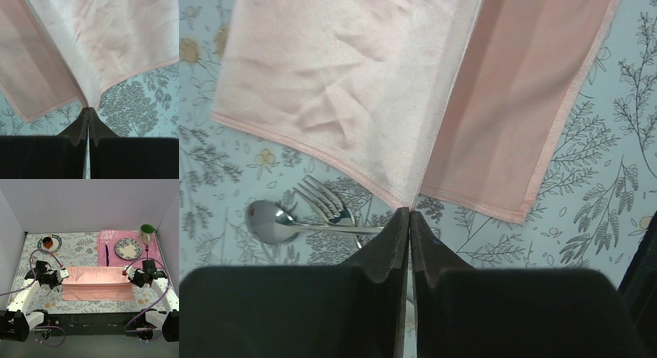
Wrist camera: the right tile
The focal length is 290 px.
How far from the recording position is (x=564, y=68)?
207 millimetres

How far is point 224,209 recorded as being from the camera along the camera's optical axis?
0.825 ft

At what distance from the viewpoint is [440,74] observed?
0.207m

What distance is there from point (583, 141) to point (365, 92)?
0.542 ft

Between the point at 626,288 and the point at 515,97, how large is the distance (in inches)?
6.83

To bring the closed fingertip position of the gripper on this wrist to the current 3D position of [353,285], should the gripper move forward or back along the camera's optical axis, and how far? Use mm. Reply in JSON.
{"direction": "back", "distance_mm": 117}

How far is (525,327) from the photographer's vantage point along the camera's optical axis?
0.098ft

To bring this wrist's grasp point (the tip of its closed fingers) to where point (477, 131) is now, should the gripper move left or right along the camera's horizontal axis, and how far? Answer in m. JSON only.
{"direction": "right", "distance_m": 0.050}

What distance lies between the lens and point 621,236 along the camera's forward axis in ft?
0.719

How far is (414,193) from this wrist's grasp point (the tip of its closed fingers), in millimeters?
67

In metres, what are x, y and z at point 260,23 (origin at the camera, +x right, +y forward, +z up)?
(-0.117, 0.224, 0.122)

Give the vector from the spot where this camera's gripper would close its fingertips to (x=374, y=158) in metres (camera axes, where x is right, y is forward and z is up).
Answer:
(-0.028, 0.075, 0.036)

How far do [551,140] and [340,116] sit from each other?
0.160 m

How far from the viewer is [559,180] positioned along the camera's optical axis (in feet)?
0.716

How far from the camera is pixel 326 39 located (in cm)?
22.0

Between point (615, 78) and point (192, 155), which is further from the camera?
point (192, 155)

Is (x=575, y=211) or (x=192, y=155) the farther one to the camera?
(x=192, y=155)

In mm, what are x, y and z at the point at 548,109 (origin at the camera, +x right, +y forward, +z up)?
(100, 212, 52)

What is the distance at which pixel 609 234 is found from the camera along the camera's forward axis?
8.66 inches

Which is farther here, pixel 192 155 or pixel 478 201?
pixel 192 155

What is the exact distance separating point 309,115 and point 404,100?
7.7cm

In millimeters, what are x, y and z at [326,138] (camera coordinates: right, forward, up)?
(-68, 231, 34)

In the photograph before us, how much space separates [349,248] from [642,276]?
9.21 inches

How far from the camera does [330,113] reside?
0.745ft

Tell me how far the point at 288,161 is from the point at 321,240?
0.070 meters
